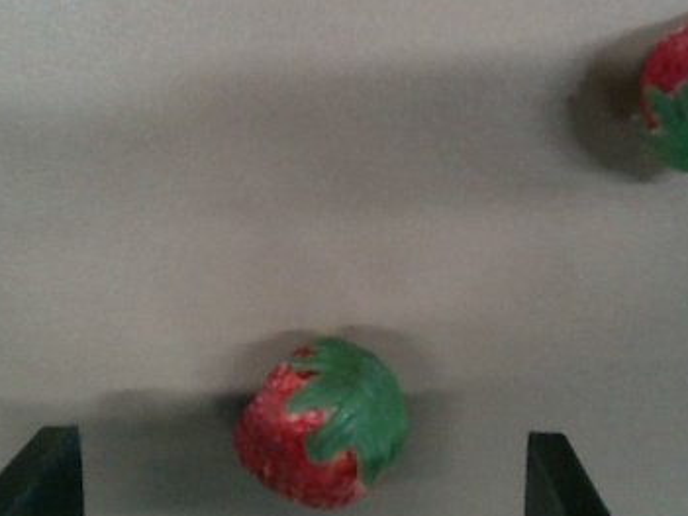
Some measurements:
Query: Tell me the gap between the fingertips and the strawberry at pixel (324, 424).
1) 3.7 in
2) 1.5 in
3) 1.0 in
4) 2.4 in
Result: 3
